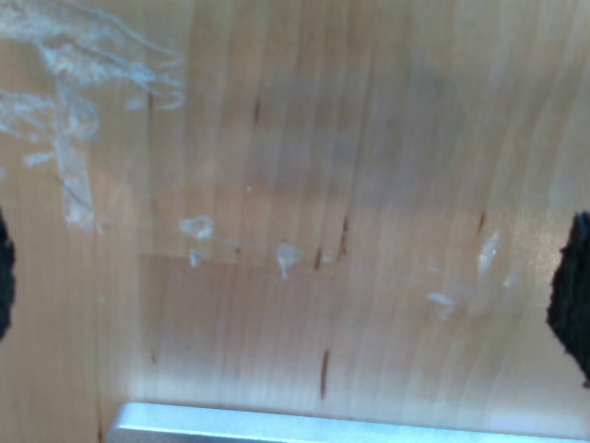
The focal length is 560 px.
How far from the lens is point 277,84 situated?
0.340 ft

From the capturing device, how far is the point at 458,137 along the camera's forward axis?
0.351 feet

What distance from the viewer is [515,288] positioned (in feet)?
0.403

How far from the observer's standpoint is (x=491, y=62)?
0.100 metres

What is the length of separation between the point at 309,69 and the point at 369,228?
35mm

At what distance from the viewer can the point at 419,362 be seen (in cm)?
13.4

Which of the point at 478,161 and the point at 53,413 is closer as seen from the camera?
the point at 478,161

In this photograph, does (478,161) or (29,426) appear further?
(29,426)

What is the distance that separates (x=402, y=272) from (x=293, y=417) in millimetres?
50

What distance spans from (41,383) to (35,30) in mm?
88

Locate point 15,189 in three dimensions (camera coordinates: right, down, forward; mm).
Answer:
(-59, -6, 117)

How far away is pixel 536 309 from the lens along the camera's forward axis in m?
0.125

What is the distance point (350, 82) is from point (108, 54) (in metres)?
0.044

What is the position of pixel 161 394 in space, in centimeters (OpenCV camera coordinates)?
(-3.5, 4.4, 14.2)

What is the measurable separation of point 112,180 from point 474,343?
0.088 meters

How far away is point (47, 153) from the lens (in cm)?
11.2

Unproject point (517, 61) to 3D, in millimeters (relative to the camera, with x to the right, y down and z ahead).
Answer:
(38, -28, 100)

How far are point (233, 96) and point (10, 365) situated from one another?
0.091m

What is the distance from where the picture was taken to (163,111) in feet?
0.351

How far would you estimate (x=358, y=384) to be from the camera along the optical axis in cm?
13.8
